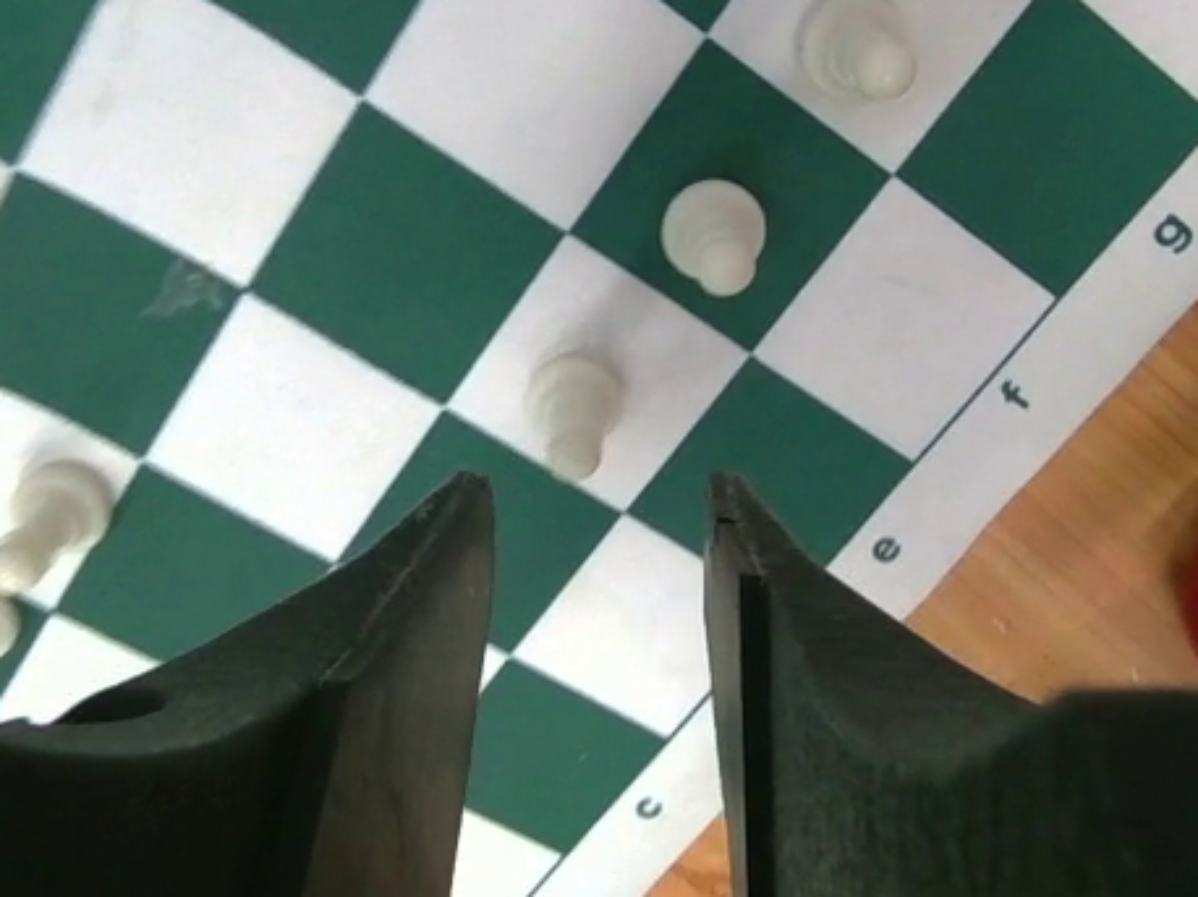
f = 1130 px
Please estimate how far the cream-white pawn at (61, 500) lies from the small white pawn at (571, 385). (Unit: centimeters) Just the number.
8.9
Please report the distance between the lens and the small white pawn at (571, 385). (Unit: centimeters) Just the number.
18.2
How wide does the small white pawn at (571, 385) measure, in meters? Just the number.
0.014
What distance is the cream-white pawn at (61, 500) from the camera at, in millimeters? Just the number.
188
